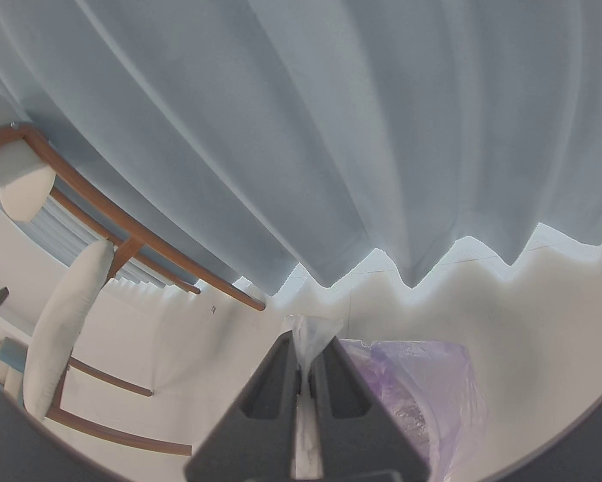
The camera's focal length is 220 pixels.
the point at (409, 43) z-depth	6 inches
distance camera to the point at (148, 225)	15 inches
sensor-to-point at (405, 31) distance	6 inches
3D dist the point at (148, 225) to the point at (405, 31)	20 inches
est. distance the point at (377, 105) to the point at (409, 43)	3 inches
distance camera to the point at (237, 177)	12 inches
the point at (237, 177) ↔ the point at (131, 153) distance	8 inches
